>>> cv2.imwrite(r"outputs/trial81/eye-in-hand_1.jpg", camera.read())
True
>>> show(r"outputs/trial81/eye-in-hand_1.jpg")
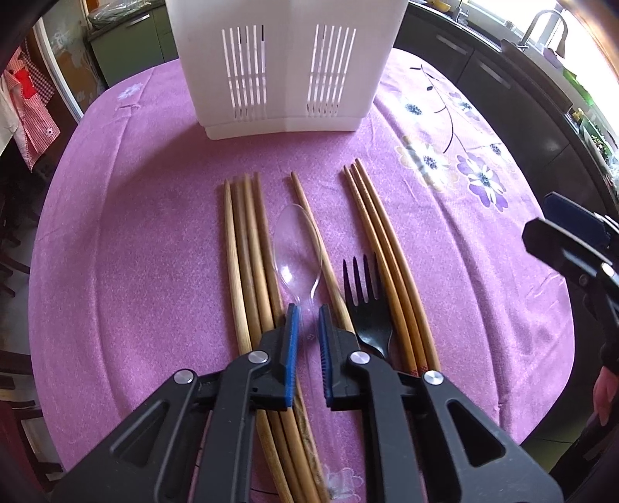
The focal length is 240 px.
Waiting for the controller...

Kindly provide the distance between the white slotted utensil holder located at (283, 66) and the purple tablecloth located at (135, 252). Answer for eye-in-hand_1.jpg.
157 millimeters
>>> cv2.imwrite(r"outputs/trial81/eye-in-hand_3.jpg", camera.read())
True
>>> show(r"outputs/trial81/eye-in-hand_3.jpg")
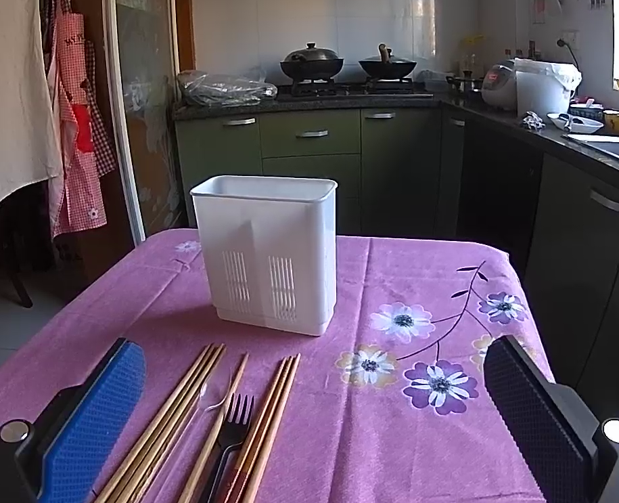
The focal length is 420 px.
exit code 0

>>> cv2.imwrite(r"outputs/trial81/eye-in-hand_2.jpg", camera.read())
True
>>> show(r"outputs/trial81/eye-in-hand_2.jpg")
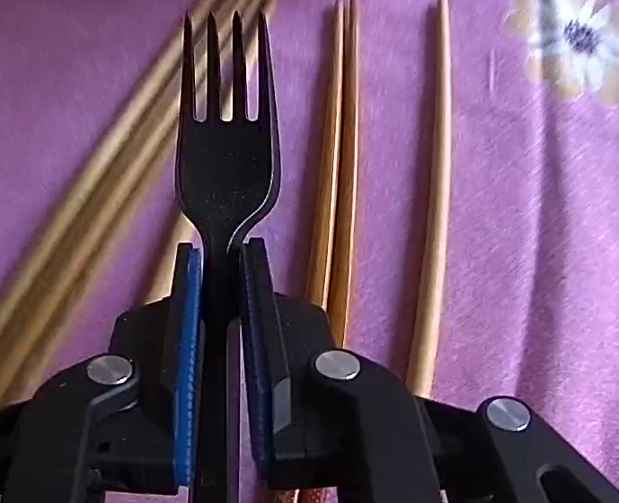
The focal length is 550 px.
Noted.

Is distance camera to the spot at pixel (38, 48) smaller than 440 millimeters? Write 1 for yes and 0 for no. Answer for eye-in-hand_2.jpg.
1
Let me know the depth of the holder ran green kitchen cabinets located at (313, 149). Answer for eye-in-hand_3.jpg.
1929 millimeters
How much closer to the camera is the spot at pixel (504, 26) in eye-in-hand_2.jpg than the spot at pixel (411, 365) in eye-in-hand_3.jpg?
197 millimeters
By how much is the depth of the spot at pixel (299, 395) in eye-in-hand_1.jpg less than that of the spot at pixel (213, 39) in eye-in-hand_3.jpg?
2027 millimeters
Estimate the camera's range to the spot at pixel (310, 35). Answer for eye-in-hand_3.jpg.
2156 millimeters
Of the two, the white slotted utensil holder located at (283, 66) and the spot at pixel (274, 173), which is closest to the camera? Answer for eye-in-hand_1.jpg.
the white slotted utensil holder located at (283, 66)
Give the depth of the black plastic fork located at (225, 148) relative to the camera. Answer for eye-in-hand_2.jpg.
138 millimeters
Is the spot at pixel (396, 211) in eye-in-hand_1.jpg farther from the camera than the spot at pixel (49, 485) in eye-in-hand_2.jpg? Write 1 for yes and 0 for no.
1
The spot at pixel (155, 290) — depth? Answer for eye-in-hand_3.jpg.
549 millimeters
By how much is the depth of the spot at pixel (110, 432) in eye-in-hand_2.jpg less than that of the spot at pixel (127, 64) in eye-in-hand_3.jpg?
1264 millimeters
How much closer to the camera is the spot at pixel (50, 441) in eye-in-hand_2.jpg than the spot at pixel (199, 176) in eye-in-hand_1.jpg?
90 millimeters
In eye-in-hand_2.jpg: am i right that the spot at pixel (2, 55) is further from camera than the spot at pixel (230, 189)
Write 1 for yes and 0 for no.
1
